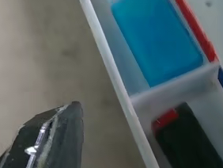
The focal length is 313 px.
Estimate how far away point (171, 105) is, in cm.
12.7
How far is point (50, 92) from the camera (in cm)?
14.1
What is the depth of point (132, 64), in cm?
13.3
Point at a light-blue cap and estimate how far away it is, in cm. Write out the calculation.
Location: (153, 44)
Edges: (130, 47), (180, 21)
Size in the image = √((180 - 130)² + (47 - 21)²) = 56 px
Real size ≈ 2.4 cm
Distance = focal length · real size / size in the image = 313 · 2.4 / 56 = 13.4 cm
